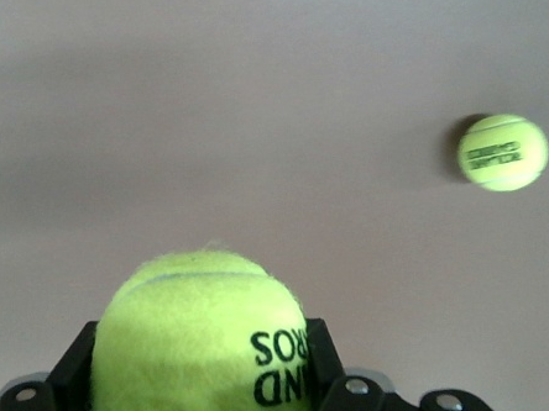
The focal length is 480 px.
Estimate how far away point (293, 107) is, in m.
0.43
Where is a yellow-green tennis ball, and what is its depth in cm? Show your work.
Position in the image: (503, 151)
Edge pixels: (503, 115), (503, 190)
Apparent span = 190 - 115 = 75 px
Actual span ~ 6.7 cm
Depth = focal length * actual span / apparent span = 480 * 6.7 / 75 = 42.9 cm
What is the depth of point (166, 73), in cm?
41.4
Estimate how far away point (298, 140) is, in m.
0.44
